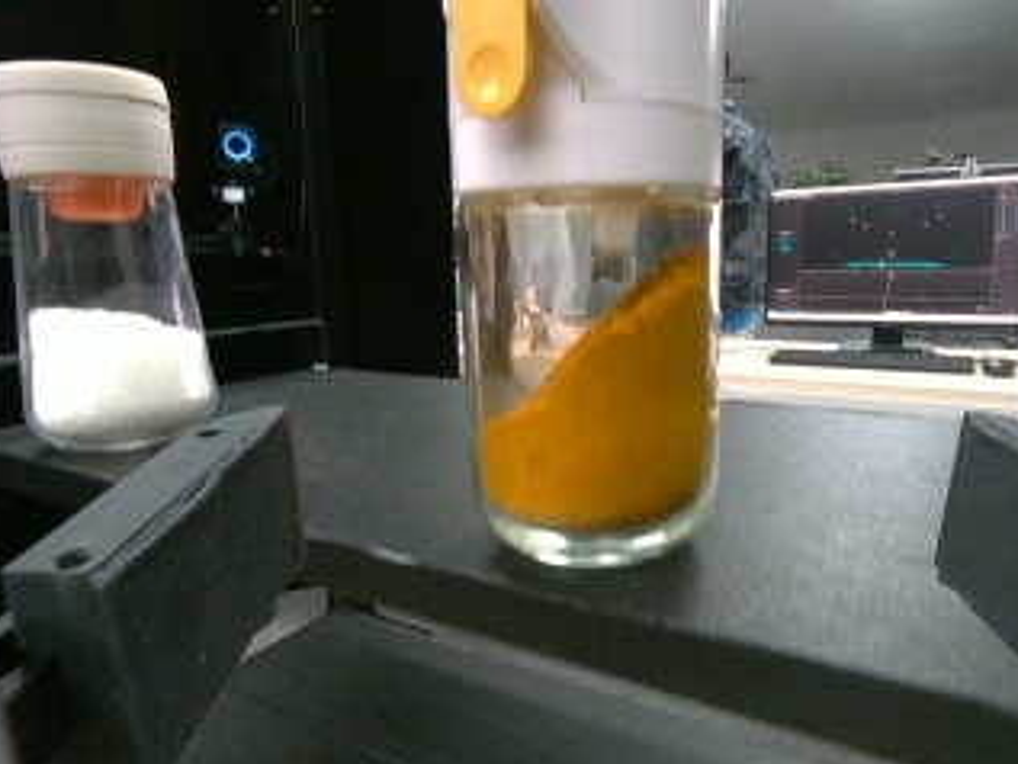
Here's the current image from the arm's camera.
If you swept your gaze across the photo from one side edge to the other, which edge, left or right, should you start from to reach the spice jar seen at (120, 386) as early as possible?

Left.

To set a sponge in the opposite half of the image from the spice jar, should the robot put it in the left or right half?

Right.

